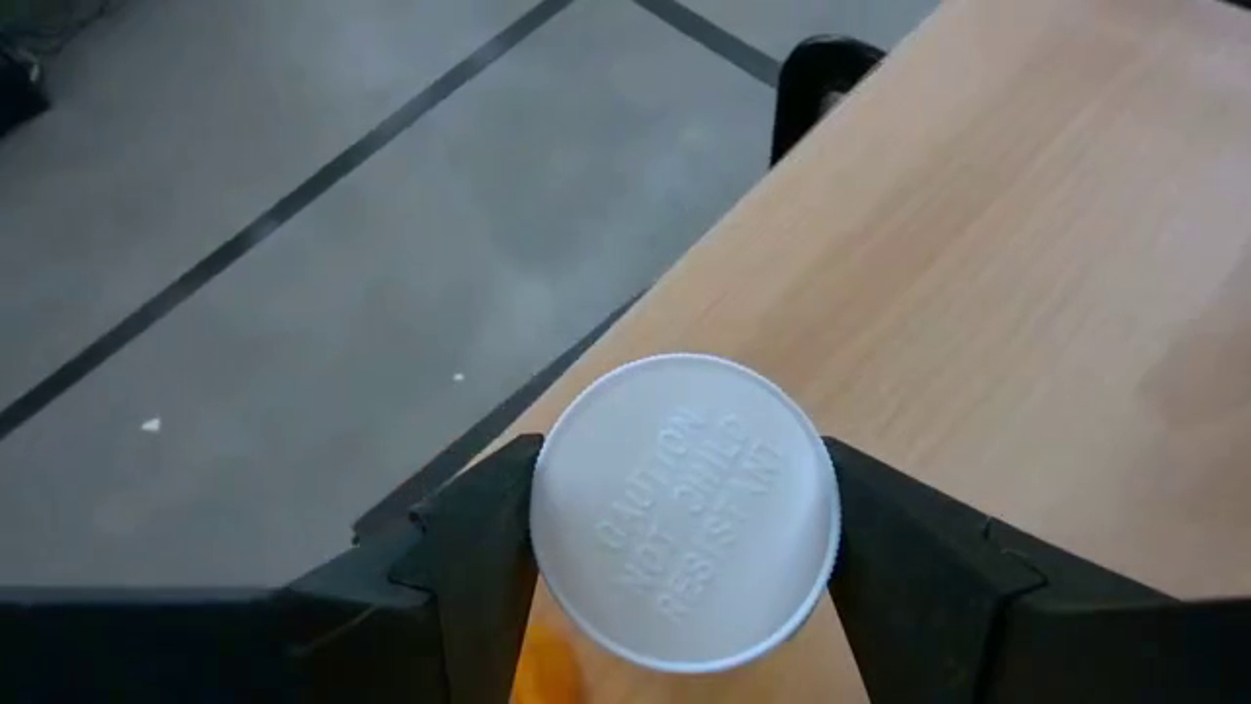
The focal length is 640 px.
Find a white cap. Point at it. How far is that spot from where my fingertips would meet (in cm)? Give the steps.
Where the fingertips would meet: at (688, 467), depth: about 11.0 cm
White cap: at (685, 513), depth: about 9.2 cm
Forward = object depth - fingertip depth = 9.2 - 11.0 = -1.8 cm
Right of the fingertips: about -0.2 cm
Down from the fingertips: about 0.4 cm
Distance = sqrt(forward^2 + right^2 + down^2) = sqrt((-1.8)^2 + (-0.2)^2 + 0.4^2) = 1.9 cm
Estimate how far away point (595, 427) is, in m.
0.096
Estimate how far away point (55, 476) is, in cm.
140.3
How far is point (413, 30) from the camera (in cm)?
185.5
